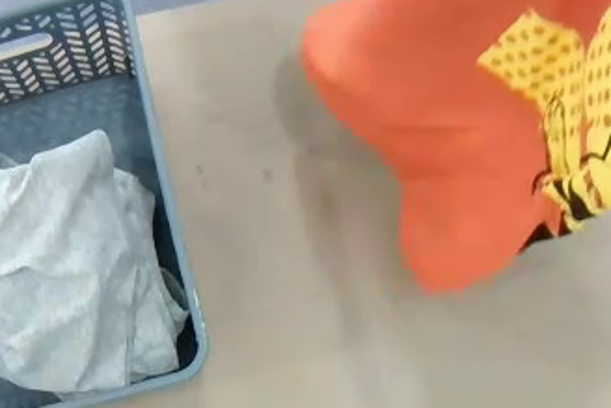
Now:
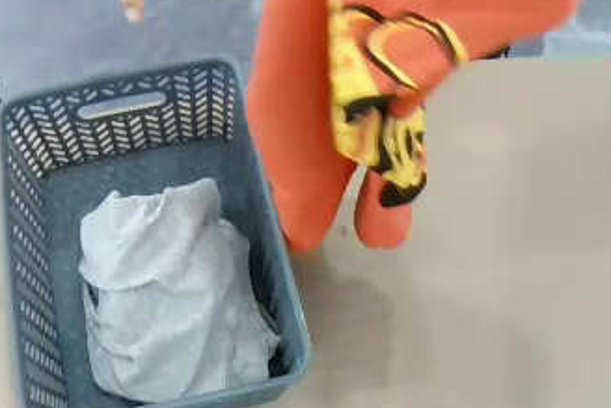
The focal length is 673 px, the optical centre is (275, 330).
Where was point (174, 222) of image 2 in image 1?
[45, 195]
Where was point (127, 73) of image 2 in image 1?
[3, 17]
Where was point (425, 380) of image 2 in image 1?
[361, 349]
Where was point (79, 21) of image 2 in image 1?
out of view
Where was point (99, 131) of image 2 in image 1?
out of view
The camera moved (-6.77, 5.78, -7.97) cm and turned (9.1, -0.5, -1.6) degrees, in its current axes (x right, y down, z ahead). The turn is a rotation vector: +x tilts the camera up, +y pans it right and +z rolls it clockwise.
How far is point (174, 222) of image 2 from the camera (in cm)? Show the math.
Match in image 1: (45, 195)
Lens distortion: too large to triangulate
Depth ~ 50.7 cm
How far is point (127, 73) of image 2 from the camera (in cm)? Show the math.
Match in image 1: (3, 17)
Lens distortion: too large to triangulate
Depth ~ 55.9 cm
